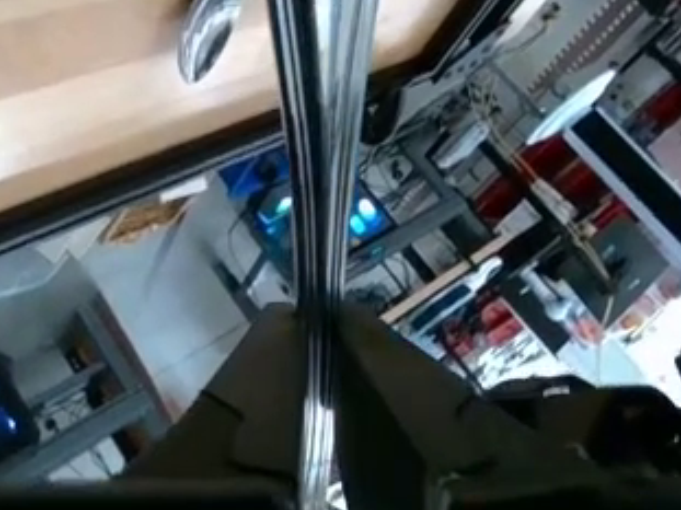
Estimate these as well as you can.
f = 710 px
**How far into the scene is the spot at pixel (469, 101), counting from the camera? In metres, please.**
Estimated at 4.39 m.

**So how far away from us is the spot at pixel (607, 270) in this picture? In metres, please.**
4.35 m from the camera.

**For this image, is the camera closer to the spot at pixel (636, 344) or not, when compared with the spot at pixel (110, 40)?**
no

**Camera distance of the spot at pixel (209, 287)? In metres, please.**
Approximately 4.12 m.

